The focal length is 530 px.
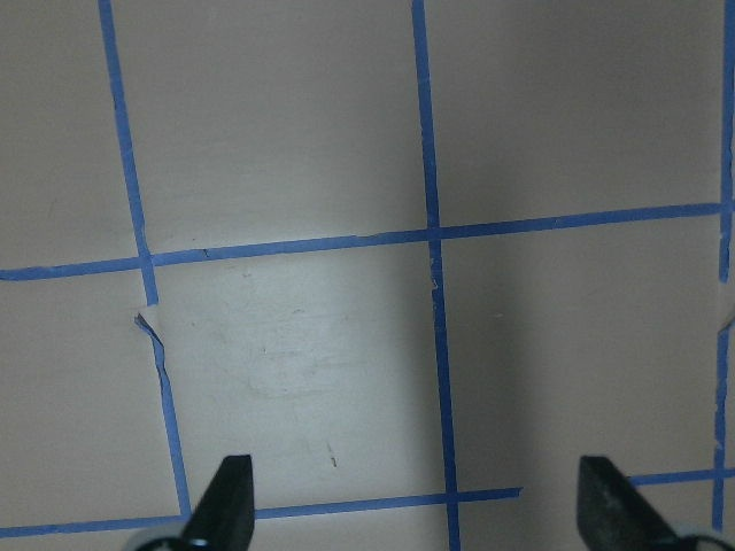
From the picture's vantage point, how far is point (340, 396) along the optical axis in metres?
0.462

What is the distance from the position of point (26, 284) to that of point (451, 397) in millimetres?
373

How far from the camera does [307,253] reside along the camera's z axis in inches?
17.34

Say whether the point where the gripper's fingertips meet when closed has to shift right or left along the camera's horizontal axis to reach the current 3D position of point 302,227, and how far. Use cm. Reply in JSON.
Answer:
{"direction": "left", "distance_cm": 6.9}

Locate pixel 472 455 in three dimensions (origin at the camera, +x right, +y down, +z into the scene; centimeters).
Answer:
(8.9, 16.1, 47.2)

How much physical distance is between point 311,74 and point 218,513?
366 mm

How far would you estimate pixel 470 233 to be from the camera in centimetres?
43.8

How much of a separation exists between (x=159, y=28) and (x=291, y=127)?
125 millimetres

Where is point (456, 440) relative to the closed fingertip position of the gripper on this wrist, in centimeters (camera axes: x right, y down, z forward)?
(6.2, 8.8, 30.9)

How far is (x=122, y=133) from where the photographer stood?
0.423 meters

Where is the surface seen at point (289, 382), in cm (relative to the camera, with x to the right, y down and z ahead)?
(-7.1, 9.4, 46.0)

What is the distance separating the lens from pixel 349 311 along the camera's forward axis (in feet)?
1.474

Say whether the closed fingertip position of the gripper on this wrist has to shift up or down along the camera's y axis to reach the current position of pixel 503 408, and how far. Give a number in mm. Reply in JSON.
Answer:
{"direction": "down", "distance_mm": 59}

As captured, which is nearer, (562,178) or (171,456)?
(562,178)

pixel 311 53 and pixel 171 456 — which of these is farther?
pixel 171 456

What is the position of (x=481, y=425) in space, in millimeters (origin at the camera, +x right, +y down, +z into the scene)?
(96, 133, 468)

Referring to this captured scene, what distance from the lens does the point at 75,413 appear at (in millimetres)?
463

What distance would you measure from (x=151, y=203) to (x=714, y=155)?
460 millimetres

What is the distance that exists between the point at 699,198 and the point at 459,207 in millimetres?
197

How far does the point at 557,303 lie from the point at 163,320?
333mm

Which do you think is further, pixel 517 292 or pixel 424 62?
pixel 517 292

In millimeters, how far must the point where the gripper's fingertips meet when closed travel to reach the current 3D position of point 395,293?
290

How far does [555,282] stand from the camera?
0.446 meters

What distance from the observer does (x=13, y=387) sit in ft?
1.506

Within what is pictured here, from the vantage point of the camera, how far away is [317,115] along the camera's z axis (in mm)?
421
